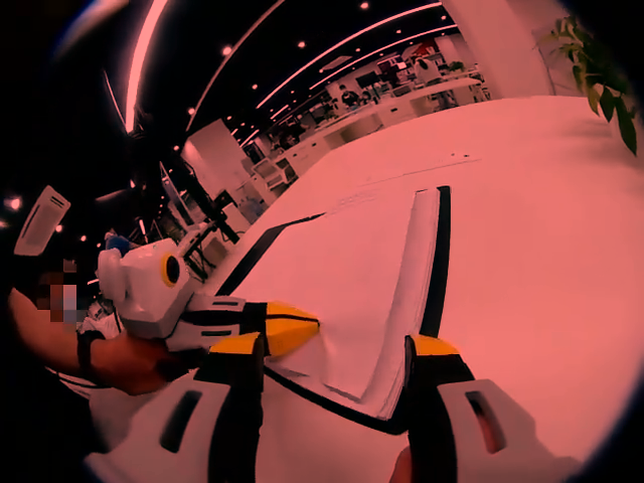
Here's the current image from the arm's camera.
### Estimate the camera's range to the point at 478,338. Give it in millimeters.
122 mm

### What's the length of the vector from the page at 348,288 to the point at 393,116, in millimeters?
2253 mm

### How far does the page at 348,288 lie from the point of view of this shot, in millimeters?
232 mm

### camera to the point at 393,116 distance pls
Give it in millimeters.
1865 mm

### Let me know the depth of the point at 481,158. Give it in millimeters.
290 mm

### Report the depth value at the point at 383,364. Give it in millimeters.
142 mm

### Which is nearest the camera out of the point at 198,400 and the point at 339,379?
The point at 198,400

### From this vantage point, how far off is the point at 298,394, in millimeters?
168 mm

